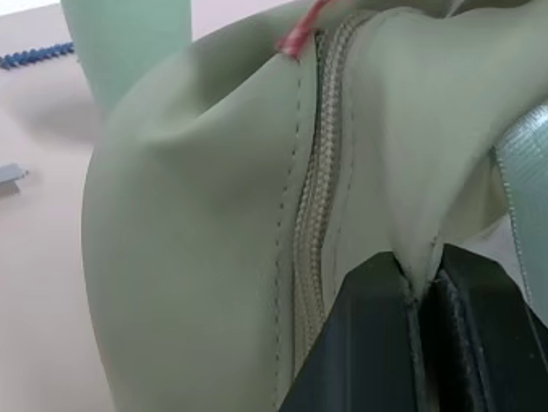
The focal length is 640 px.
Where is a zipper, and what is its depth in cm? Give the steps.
Location: (333, 44)
Opposite edges: (293, 348), (344, 20)
Span in pixels = sqrt((344 - 293)**2 + (348 - 20)**2) = 332 px
Actual span ~ 6.2 cm
Distance = focal length * actual span / span in pixels = 640 * 6.2 / 332 = 12.0 cm
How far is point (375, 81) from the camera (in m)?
0.109
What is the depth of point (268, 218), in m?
0.119
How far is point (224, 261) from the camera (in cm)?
12.3
